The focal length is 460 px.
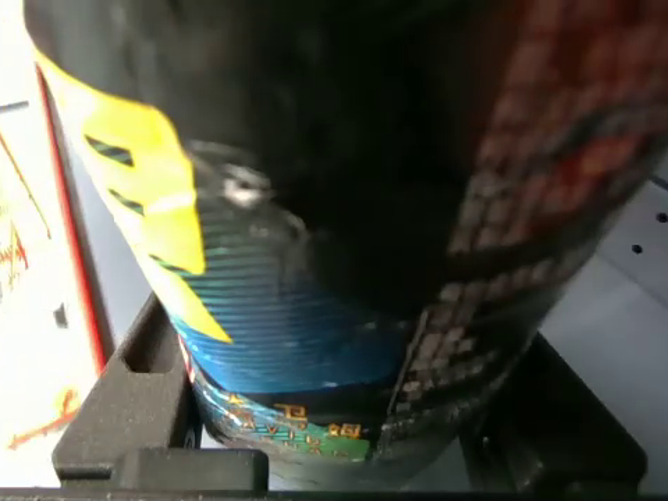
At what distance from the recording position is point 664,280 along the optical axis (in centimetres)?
27.3

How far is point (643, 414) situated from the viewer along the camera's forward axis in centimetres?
23.6

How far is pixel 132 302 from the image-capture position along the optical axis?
0.868ft

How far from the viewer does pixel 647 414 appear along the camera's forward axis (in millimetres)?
236

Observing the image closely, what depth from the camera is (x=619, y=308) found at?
0.277m

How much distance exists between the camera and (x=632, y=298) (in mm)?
282

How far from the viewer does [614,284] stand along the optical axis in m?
0.289

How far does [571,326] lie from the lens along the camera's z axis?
0.879 ft

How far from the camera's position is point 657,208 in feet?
0.876
